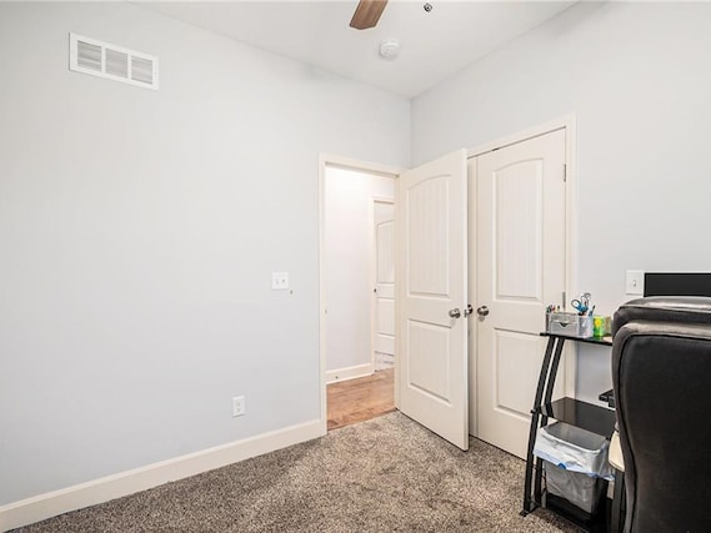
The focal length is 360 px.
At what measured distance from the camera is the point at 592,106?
6.39 feet

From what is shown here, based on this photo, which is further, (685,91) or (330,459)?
(330,459)

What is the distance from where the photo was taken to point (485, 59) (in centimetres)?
252

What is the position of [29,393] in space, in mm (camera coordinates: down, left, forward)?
(628, 1604, 1790)

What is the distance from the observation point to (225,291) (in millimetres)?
2324

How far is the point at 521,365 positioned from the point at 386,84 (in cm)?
236

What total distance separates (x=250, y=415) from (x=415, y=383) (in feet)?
4.18

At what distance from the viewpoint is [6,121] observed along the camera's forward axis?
1.75 metres

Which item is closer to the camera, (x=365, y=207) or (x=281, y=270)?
(x=281, y=270)

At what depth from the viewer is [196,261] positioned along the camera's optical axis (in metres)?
2.23

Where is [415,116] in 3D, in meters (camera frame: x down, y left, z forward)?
(-1.32, -0.53, 3.15)

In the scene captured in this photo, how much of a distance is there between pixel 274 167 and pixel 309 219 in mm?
429

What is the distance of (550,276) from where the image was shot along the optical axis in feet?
7.01

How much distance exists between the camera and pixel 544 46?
2.18m

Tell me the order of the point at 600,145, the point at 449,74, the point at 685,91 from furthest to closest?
the point at 449,74, the point at 600,145, the point at 685,91

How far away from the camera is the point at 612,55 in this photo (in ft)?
6.11

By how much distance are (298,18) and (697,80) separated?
207 cm

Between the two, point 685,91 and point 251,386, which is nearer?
point 685,91

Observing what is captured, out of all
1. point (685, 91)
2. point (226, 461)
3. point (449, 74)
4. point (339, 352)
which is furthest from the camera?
point (339, 352)

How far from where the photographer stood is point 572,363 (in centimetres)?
202

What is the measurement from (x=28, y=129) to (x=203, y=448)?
1.98 metres

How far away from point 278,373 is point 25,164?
181cm

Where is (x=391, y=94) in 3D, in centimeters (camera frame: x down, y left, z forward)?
(-148, -31, 308)
